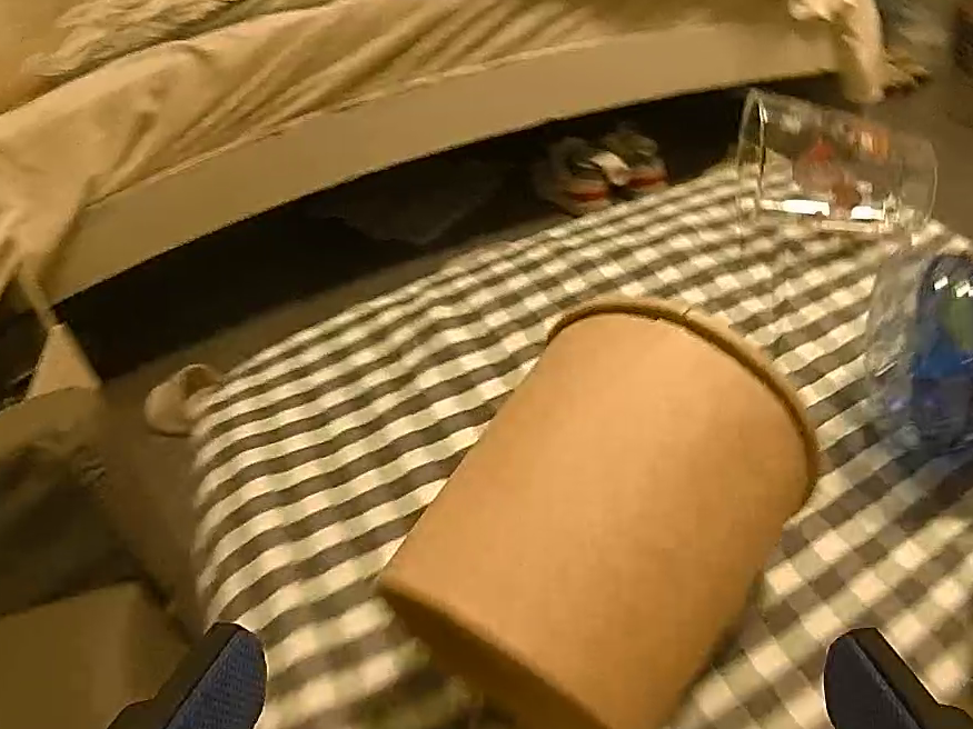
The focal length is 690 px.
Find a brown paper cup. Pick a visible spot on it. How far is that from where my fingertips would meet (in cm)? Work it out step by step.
Where the fingertips would meet: pixel (542, 615), depth ~ 13.1 cm
Brown paper cup: pixel (589, 551), depth ~ 13.0 cm
Ahead = object depth - fingertip depth = 13.0 - 13.1 = -0.1 cm
Right of the fingertips ~ 0.9 cm
Down from the fingertips ~ -1.3 cm
Distance = sqrt(ahead**2 + right**2 + down**2) = sqrt((-0.1)**2 + 0.9**2 + (-1.3)**2) = 1.6 cm
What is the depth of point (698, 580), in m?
0.141
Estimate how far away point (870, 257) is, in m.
0.309
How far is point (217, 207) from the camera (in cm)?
104.3
